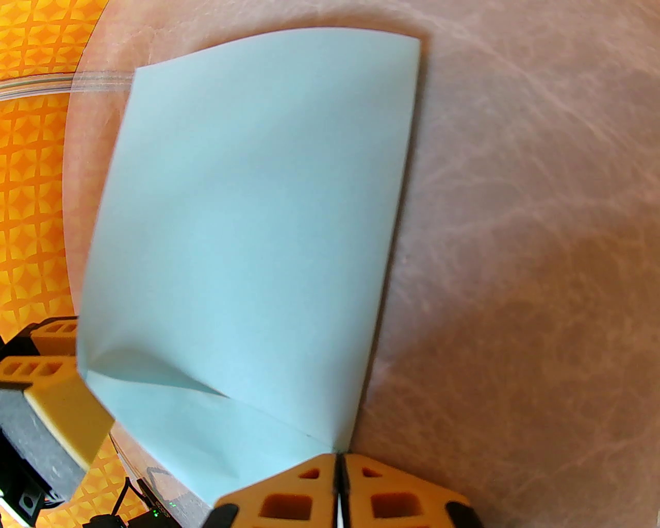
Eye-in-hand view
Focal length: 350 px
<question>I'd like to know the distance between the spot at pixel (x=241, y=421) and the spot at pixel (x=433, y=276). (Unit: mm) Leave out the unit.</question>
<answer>74</answer>
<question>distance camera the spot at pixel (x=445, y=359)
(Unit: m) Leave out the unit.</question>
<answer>0.065</answer>
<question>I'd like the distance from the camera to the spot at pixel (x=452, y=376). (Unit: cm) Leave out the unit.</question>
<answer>6.5</answer>
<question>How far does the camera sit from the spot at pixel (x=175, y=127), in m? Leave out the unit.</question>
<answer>0.095</answer>
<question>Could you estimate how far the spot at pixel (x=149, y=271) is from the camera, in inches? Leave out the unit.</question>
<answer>4.3</answer>
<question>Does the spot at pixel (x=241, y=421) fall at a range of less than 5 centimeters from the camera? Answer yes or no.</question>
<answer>No.</answer>
